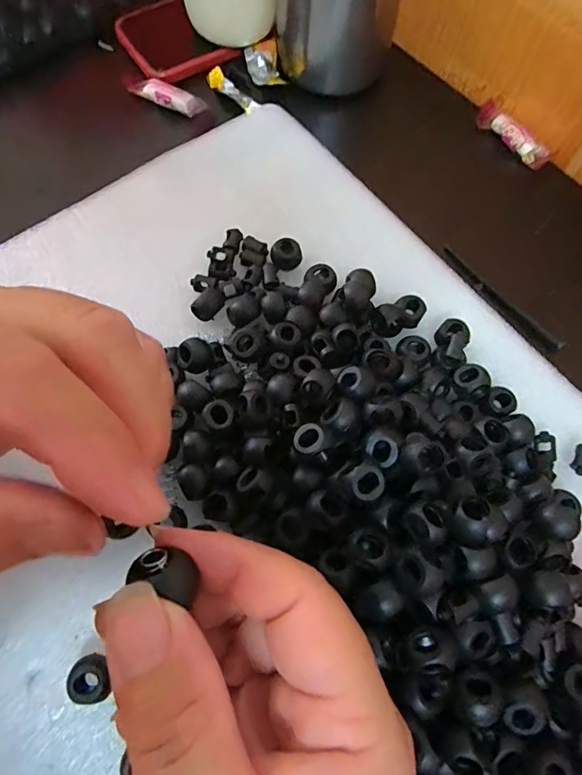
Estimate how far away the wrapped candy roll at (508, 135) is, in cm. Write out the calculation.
Endpoints: (479, 109), (544, 165)
True size ≈ 5.8 cm
Size in pixels = sqrt((544 - 479)^2 + (165 - 109)^2) = 86 px
Focal length ≈ 470 px
Distance = focal length * true size / size in pixels = 470 * 5.8 / 86 = 31.7 cm
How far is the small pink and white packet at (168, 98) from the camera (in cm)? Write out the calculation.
Endpoints: (135, 83), (204, 112)
True size ≈ 5.1 cm
Size in pixels = sqrt((204 - 135)^2 + (112 - 83)^2) = 75 px
Distance = focal length * true size / size in pixels = 470 * 5.1 / 75 = 32.0 cm
